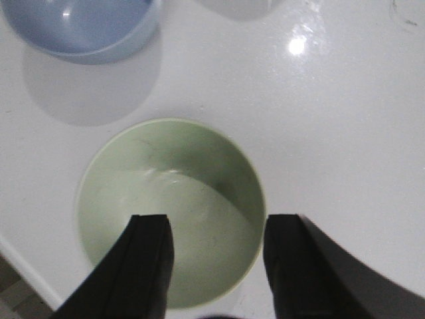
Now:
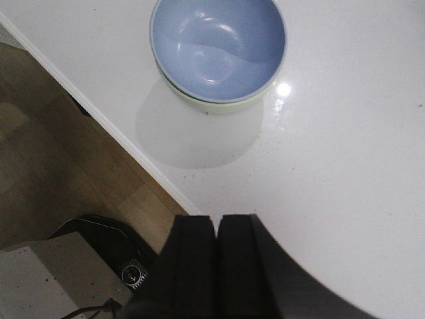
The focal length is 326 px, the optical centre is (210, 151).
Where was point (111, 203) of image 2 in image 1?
hidden
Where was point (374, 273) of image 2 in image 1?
out of view
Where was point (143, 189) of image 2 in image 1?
hidden
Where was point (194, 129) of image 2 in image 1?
hidden
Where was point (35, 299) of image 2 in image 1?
out of view
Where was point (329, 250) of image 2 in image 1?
out of view
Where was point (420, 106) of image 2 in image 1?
out of view
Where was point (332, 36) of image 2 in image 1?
[340, 130]
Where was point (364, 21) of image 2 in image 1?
[387, 101]
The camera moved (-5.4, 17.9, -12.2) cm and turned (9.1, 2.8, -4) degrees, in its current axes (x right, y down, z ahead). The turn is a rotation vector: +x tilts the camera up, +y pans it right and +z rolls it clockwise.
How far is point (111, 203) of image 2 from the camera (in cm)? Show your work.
Match in image 1: hidden, so can't triangulate
Depth by eye ≈ 113.1 cm
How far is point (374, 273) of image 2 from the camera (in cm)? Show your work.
Match in image 1: out of view, so can't triangulate
Depth by eye ≈ 31.8 cm
